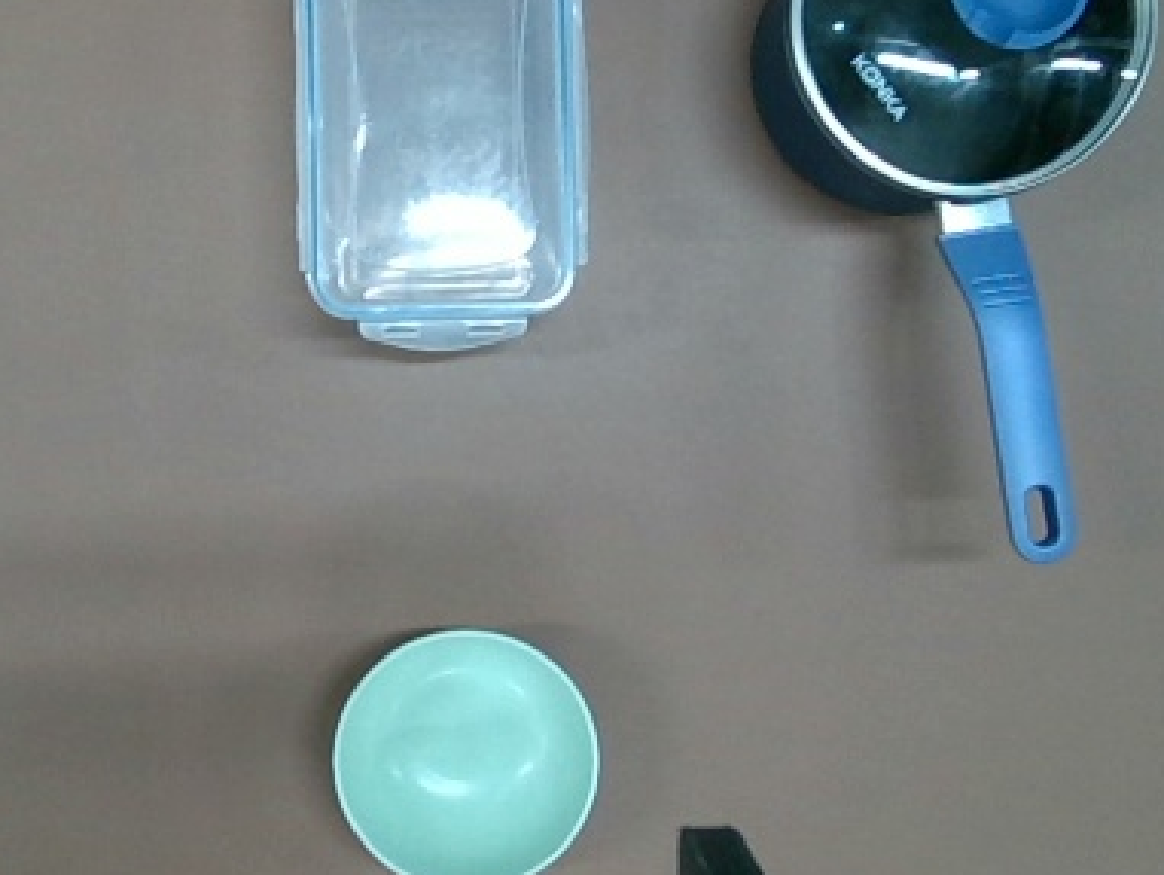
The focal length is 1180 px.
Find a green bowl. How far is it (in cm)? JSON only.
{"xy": [464, 760], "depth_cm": 63.6}
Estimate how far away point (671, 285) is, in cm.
63.6
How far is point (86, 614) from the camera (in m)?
0.644
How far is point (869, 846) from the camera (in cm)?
64.2
